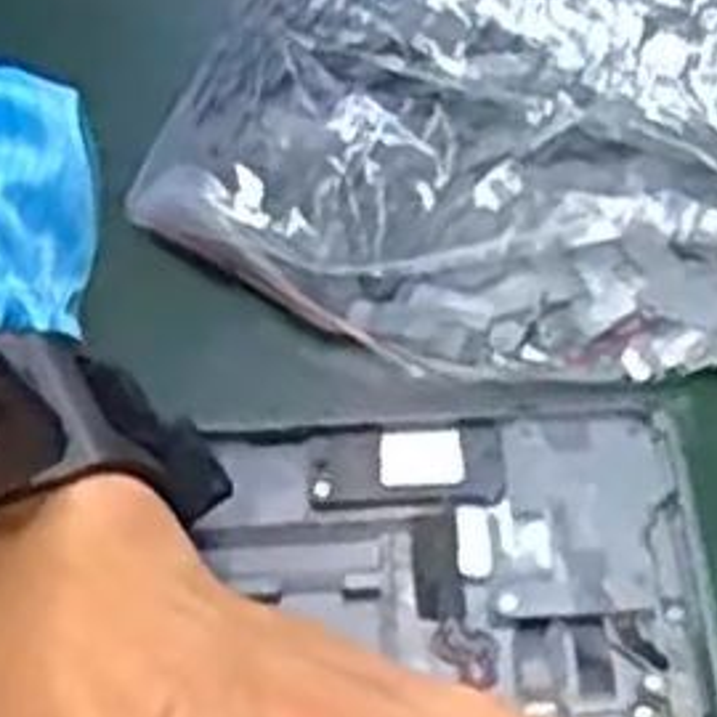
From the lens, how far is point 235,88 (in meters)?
0.479

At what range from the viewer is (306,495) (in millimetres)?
375

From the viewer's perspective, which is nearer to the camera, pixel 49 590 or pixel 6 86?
pixel 49 590

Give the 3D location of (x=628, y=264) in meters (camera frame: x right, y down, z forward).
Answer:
(0.066, -0.023, 0.442)

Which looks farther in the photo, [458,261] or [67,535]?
[458,261]

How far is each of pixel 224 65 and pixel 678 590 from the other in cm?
20.7

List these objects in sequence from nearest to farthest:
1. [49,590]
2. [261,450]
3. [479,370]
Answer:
[49,590] < [261,450] < [479,370]

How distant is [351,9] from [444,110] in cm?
4.7

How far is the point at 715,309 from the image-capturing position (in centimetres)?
43.4

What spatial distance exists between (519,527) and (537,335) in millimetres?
83

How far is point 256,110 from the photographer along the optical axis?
472mm

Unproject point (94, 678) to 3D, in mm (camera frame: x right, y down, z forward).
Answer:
(-44, 52, 297)

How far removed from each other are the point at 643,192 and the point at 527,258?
0.108ft

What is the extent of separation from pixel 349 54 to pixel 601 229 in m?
0.083

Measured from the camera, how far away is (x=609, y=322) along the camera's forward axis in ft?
1.451

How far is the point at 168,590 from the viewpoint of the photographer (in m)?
0.309

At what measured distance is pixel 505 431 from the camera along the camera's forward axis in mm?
385

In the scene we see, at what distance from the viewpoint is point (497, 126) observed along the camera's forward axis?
0.457 meters

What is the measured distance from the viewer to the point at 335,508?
37.5cm

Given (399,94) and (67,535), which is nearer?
(67,535)

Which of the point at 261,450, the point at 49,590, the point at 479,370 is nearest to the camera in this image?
the point at 49,590

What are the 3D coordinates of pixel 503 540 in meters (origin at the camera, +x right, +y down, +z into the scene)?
(0.029, 0.037, 0.368)

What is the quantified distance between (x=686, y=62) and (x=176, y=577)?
0.756ft
